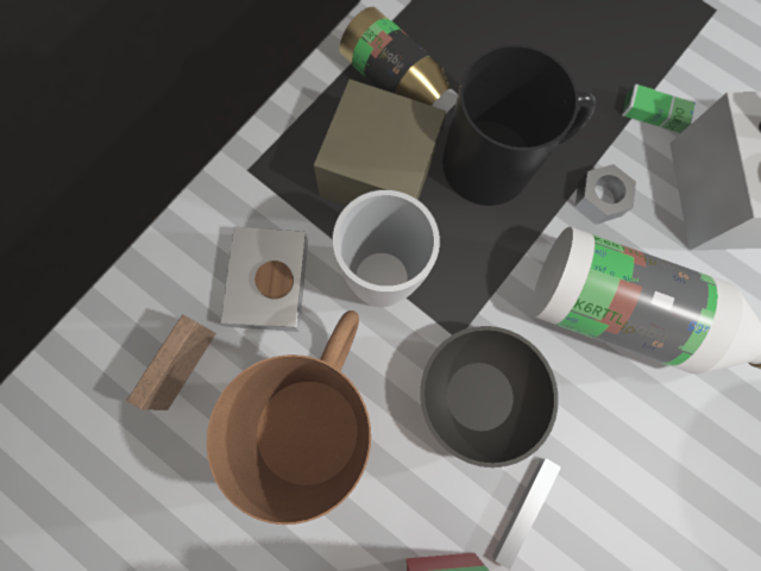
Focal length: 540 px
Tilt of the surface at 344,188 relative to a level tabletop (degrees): 90
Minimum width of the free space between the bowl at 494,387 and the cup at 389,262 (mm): 40
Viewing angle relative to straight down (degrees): 14
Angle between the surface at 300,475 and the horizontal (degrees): 0
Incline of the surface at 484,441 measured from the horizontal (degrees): 47
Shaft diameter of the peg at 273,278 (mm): 27
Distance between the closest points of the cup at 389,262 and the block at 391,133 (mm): 18
